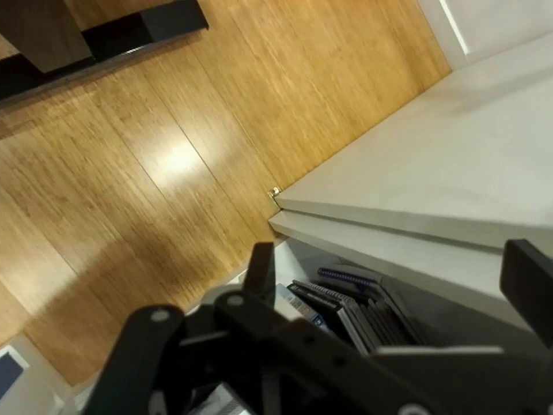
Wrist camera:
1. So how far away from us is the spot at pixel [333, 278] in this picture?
about 103.6 centimetres
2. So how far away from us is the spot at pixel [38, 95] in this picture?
about 103.8 centimetres
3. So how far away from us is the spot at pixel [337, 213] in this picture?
about 77.2 centimetres
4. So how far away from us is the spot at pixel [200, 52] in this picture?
about 112.1 centimetres
